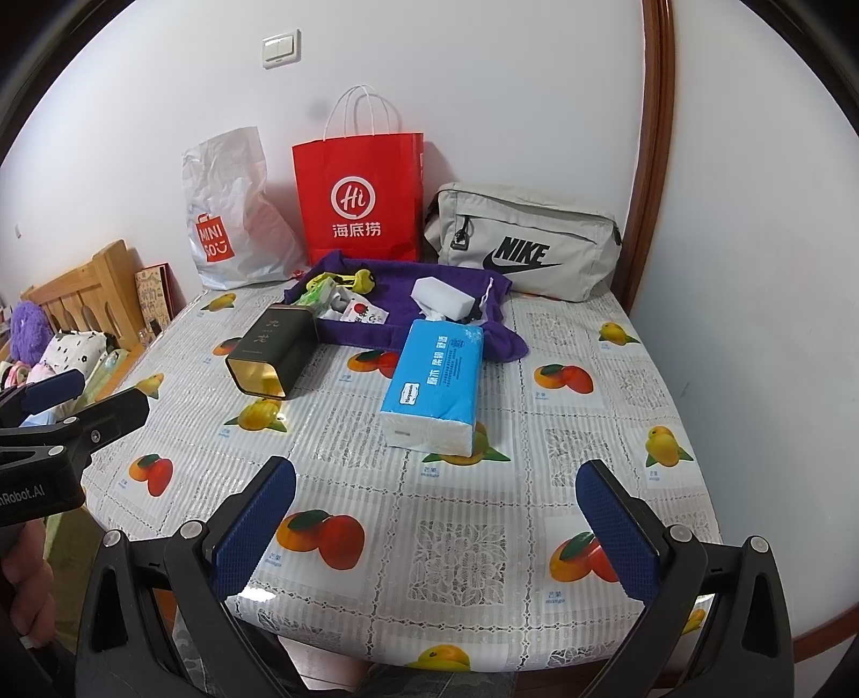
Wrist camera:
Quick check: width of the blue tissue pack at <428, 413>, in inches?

roughly 3.4 inches

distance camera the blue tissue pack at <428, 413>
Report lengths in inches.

roughly 11.8 inches

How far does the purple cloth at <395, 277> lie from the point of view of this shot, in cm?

roughly 60.2 centimetres

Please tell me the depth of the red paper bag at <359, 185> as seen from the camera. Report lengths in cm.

roughly 52.5 centimetres

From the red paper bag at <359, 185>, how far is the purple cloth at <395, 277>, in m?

roughly 0.189 metres

